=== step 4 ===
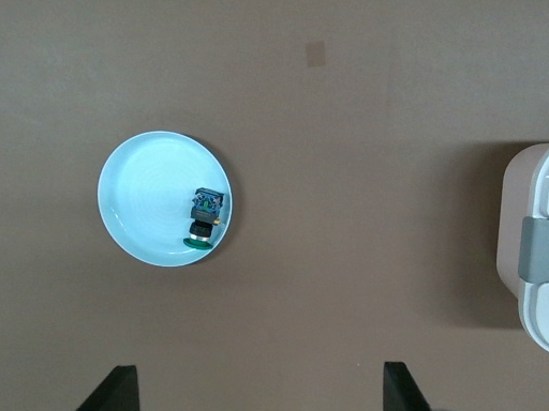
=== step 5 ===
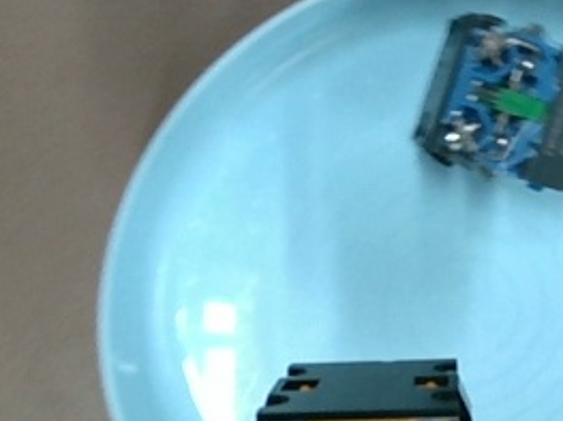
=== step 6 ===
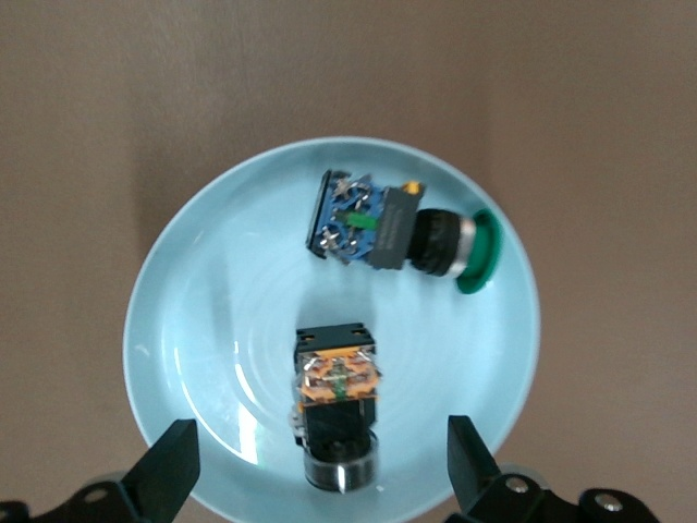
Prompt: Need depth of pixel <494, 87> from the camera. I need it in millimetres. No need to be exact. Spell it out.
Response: one hundred ninety-eight millimetres

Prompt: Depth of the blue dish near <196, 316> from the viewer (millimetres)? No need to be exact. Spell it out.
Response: one hundred eighty-eight millimetres

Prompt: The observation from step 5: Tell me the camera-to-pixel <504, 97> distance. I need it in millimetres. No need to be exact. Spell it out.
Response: one hundred eighty-one millimetres

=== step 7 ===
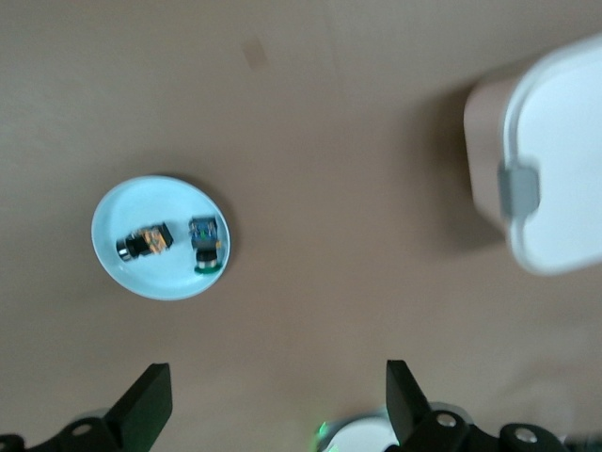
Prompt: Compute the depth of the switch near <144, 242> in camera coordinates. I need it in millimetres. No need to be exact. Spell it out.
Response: four hundred ninety-seven millimetres

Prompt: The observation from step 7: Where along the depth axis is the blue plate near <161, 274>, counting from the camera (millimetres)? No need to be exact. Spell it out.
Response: five hundred forty-three millimetres

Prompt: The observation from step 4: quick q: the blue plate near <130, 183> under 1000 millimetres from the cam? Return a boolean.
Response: true

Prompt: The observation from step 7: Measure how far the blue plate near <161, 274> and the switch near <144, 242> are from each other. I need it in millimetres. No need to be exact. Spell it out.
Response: sixty-eight millimetres

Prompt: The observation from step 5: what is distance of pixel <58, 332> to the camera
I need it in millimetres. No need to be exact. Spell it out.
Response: two hundred twenty-six millimetres

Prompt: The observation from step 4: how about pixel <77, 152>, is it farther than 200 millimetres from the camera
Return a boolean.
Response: true

